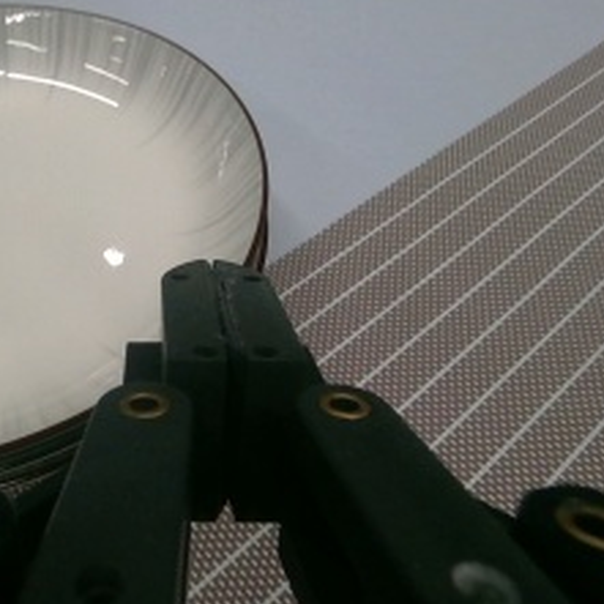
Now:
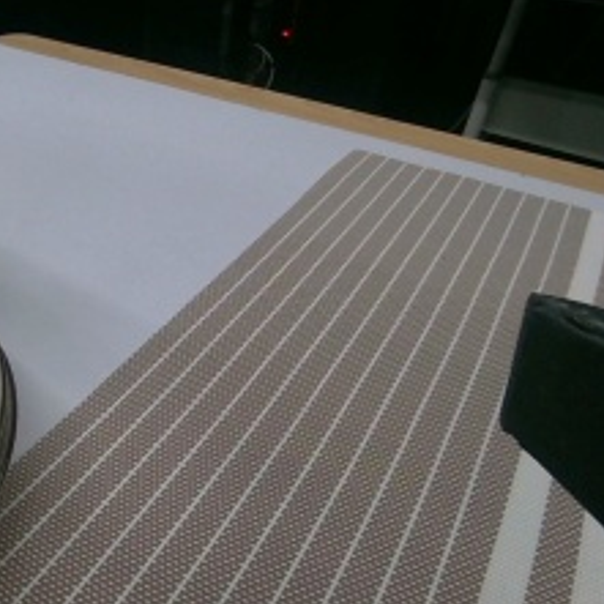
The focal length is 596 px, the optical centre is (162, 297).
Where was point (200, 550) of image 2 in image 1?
[459, 408]
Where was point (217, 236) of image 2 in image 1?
[492, 71]
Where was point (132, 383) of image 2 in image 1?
[385, 219]
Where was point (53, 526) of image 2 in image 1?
hidden
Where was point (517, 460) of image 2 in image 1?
out of view
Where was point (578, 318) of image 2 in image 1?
on the gripper
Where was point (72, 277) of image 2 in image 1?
[317, 93]
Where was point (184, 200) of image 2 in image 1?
[452, 25]
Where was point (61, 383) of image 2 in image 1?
[304, 205]
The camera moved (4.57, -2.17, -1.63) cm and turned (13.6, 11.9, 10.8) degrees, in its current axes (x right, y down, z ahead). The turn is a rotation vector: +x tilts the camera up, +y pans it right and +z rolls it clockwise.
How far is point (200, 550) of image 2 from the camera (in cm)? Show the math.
Match in image 1: (459, 408)
Lens distortion: small
Without the rotation = (459, 408) rotated by (-13.6, -11.9, -10.8) degrees = (358, 501)
Shift in x = 358 − 200 = 158 px
Pixels from centre = 358 − 162 = 196 px
Depth = (focal length × move right − pixels from centre × move ahead) ÷ shift = (596 × 4.57 − 196 × (-1.63)) ÷ 158 = (2723.72 − (-319.48)) ÷ 158 = 3043.2 ÷ 158 = 19.3 cm
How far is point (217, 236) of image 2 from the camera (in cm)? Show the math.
Match in image 1: (492, 71)
Lens distortion: small
Without the rotation = (492, 71) rotated by (-13.6, -11.9, -10.8) degrees = (302, 194)
Shift in x = 302 − 217 = 85 px
Pixels from centre = 302 − 162 = 140 px
Depth = (focal length × move right − pixels from centre × move ahead) ÷ shift = (596 × 4.57 − 140 × (-1.63)) ÷ 85 = (2723.72 − (-228.2)) ÷ 85 = 2951.92 ÷ 85 = 34.7 cm
